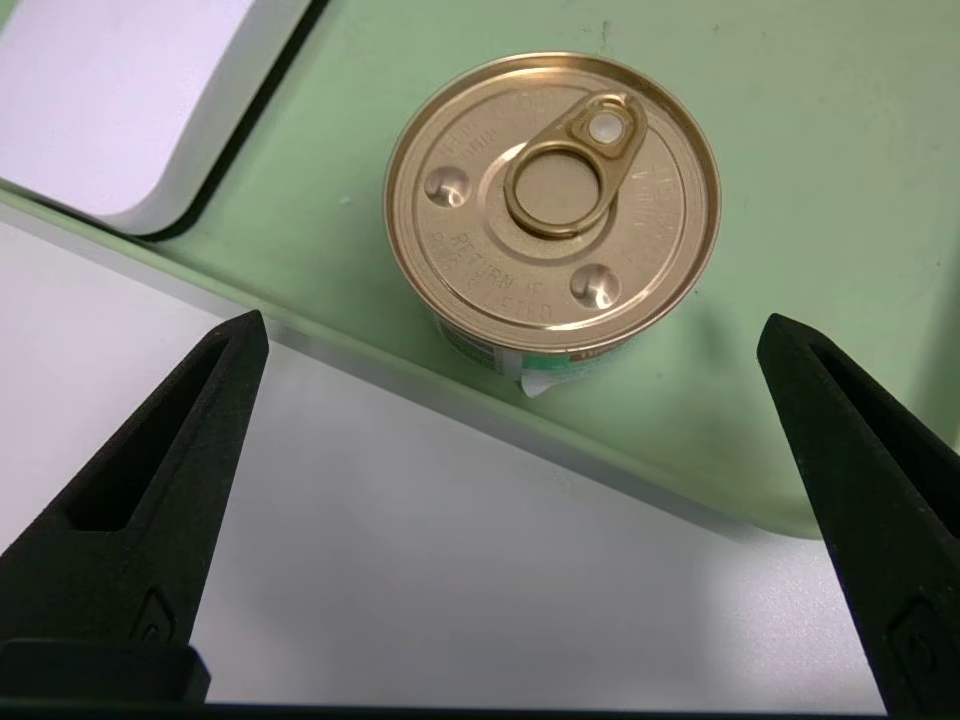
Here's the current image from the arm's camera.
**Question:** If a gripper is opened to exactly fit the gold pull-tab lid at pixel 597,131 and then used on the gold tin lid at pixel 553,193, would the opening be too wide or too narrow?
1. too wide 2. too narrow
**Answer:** 2. too narrow

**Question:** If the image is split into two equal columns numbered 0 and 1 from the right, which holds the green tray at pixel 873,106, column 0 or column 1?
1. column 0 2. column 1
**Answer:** 1. column 0

